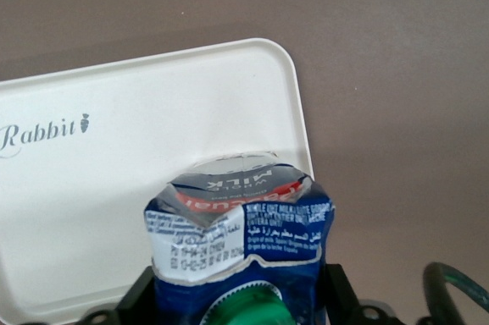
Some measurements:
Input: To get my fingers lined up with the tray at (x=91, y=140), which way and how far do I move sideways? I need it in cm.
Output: Left by 14.2 cm
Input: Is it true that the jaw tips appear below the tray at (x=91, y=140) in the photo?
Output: Yes
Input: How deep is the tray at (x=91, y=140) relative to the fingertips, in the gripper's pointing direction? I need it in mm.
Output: About 132 mm
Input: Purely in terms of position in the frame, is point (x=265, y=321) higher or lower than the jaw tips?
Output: Lower
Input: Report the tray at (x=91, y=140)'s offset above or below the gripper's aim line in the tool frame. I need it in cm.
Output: Up by 5.8 cm
